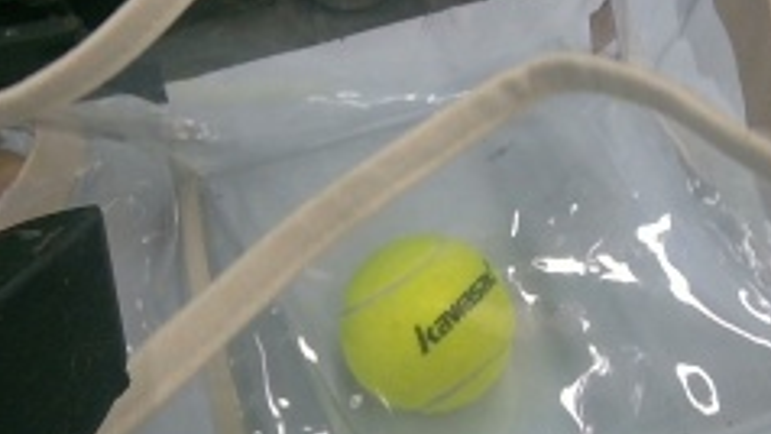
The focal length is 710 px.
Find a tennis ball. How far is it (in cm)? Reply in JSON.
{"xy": [429, 306], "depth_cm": 24.2}
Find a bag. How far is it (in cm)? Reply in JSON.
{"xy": [630, 24], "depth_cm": 34.8}
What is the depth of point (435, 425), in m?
0.284
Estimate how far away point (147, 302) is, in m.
0.325
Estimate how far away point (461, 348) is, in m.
0.244
